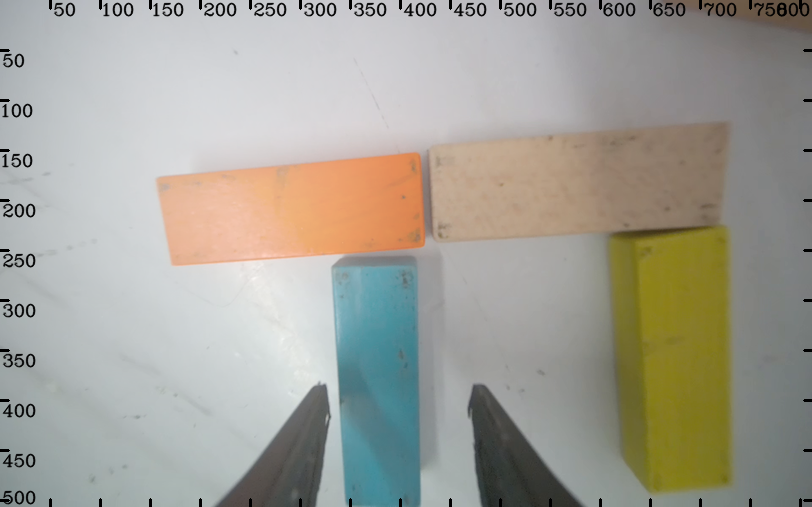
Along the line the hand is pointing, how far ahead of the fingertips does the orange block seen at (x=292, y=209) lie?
2.2 centimeters.
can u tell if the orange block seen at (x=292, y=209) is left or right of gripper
Left.
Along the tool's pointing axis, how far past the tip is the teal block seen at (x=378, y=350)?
0.8 centimeters.
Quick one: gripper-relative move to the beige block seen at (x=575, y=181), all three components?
5.2 centimeters right, 6.6 centimeters up, 2.1 centimeters forward.
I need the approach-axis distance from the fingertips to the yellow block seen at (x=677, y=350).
0.8 centimeters.
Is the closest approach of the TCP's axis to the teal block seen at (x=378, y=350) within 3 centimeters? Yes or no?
Yes.
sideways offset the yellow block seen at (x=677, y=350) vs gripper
9.3 centimeters right.
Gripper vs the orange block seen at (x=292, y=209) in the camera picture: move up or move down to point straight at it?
Up.
